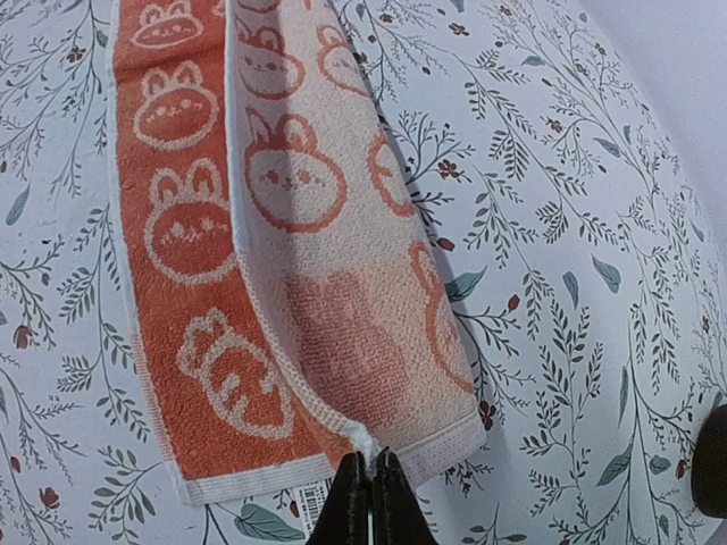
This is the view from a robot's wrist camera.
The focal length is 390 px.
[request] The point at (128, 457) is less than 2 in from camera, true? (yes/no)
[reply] no
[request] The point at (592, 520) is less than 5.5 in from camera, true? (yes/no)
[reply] no
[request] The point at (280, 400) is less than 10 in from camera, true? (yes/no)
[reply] yes
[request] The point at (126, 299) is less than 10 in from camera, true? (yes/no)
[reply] yes
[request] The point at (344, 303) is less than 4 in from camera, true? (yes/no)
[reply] no
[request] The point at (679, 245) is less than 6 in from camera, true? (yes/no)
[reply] no
